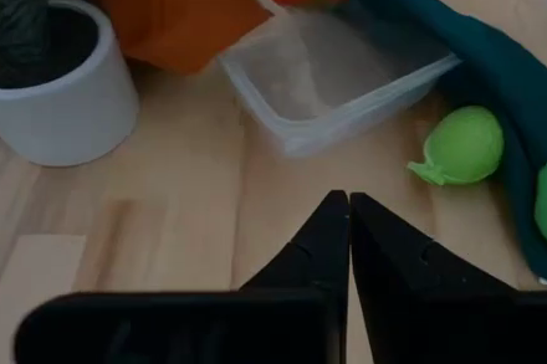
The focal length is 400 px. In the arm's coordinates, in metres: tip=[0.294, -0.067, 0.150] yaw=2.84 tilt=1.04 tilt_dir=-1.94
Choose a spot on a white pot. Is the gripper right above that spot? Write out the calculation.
White pot: pixel (42, 91)
Going straight down, the gripper lands at: (301, 351)
Offset right in the picture ≈ -0.158 m
Offset up in the picture ≈ 0.113 m
Picture right, in the arm's axes = (cos(yaw), sin(yaw)) = (cos(2.84), sin(2.84)) = (-0.955, 0.297)
Picture up, in the arm's axes = (-sin(yaw), cos(yaw)) = (-0.297, -0.955)
Move = offset right × picture right + offset up × picture up = -0.158 × (-0.955, 0.297) + 0.113 × (-0.297, -0.955) = (0.117, -0.155) m
New position = tip + move = (0.294, -0.067) + (0.117, -0.155) = (0.411, -0.222) m
Length of the move = √(0.117² + (-0.155)²) = 0.194 m
Lined up (within 0.02 m)? 0.194 ≥ 0.02, so no
